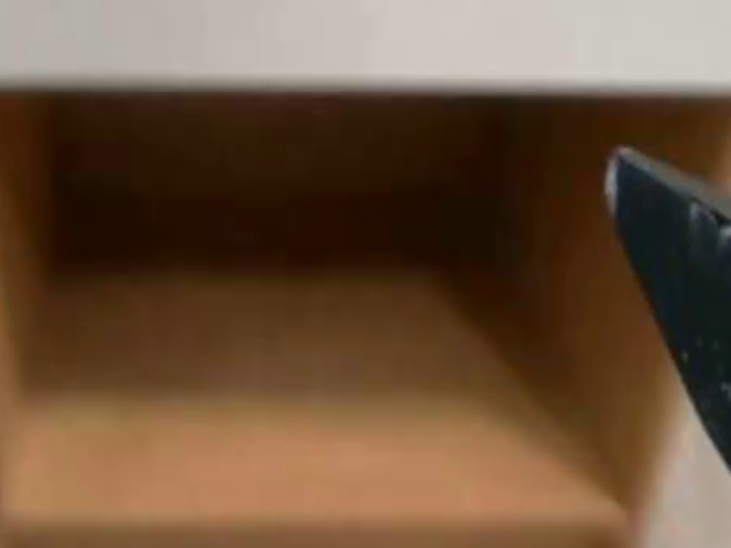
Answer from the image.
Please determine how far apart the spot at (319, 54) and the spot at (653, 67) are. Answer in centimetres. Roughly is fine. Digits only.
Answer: 15
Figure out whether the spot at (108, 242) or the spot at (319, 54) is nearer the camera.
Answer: spot at (319, 54)
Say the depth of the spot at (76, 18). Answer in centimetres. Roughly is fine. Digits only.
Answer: 31
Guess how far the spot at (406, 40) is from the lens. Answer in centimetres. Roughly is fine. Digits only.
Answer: 35
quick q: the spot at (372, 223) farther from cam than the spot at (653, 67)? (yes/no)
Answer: Yes.
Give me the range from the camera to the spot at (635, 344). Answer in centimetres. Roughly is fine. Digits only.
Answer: 51
